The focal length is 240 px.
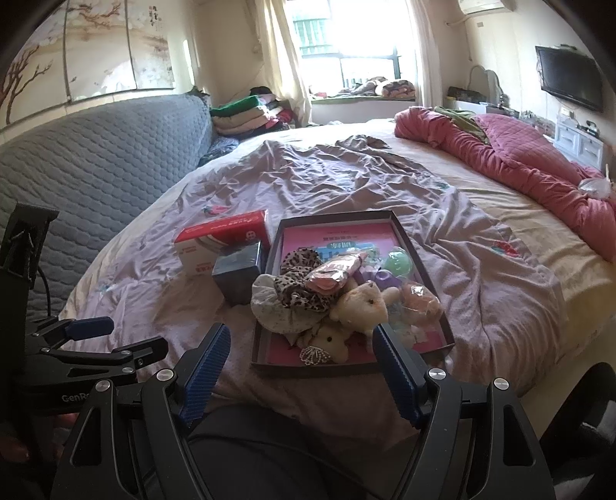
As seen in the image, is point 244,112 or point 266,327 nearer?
point 266,327

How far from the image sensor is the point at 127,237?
0.623 metres

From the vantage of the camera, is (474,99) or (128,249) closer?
(128,249)

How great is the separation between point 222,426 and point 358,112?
3.246 m

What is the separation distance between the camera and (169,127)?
1.075 m

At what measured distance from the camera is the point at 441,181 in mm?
602

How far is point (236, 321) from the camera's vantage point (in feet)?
1.064

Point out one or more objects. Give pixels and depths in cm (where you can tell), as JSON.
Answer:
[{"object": "rolled pink quilt", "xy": [520, 162]}, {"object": "cream teddy bear", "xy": [364, 308], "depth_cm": 22.0}, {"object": "dark shallow tray", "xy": [353, 370], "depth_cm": 23.3}, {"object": "pale floral cloth", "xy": [275, 312], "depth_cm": 27.2}, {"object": "leopard-print scrunchie", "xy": [298, 277], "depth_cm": 27.1}, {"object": "smaller bear", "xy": [331, 340], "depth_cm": 24.1}]

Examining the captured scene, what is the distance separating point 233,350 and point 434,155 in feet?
3.370

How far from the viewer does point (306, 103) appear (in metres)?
2.252

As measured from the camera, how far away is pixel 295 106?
2.293 m

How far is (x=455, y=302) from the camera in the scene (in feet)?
0.919

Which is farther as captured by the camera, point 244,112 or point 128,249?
point 244,112

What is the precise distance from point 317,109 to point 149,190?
2478mm

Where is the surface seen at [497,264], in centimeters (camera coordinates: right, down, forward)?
(32.5, 0.2, 30.2)

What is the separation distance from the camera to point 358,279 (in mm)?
264

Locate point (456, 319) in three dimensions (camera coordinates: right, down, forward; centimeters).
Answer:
(20.2, 7.5, 26.1)

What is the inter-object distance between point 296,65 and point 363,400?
2.917m
